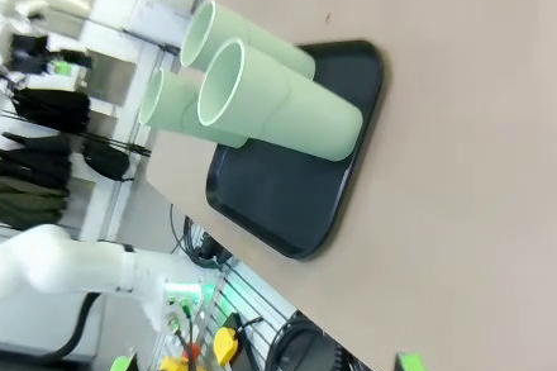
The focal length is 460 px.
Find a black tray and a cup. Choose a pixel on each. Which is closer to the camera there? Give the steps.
Black tray: at (282, 193), depth ≈ 57.3 cm
Cup: at (257, 98), depth ≈ 39.4 cm
Comparison: 39.4 < 57.3
Closer: cup
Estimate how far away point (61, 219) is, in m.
4.037
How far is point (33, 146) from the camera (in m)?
3.606
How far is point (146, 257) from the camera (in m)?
0.971
